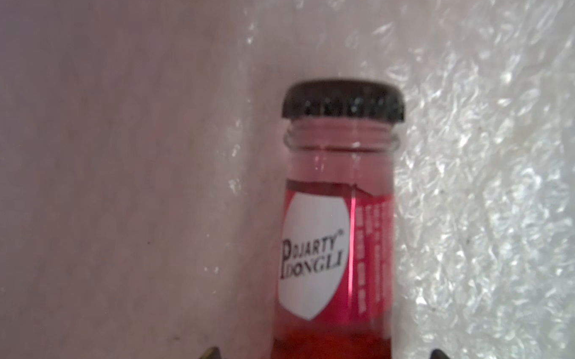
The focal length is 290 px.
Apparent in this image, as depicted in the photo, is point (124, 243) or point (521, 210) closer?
point (521, 210)

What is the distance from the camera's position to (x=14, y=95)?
0.350 ft

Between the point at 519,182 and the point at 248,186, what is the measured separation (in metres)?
0.092

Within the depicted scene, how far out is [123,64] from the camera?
100mm

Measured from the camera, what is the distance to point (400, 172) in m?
0.093

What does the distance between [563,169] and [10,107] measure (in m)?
0.184

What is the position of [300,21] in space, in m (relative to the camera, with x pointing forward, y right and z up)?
(0.091, 0.005, 0.045)

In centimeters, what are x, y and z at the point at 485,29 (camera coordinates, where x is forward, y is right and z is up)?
(8.4, 6.0, 4.3)

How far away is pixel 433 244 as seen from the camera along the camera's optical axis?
0.094 m

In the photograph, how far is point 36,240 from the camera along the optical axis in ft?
0.373

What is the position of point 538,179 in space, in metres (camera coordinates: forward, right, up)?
(0.087, 0.084, 0.000)

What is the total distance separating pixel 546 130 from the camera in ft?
0.277

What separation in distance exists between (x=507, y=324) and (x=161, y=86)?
0.477 ft

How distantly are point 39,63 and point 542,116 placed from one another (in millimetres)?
162

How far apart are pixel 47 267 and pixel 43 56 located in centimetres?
6.9

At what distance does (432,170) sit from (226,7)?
0.081 meters

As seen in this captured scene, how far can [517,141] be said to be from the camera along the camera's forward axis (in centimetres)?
8.6

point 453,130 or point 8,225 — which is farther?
point 8,225

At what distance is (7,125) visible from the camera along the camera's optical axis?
10.9 centimetres

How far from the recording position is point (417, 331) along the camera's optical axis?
0.325 ft
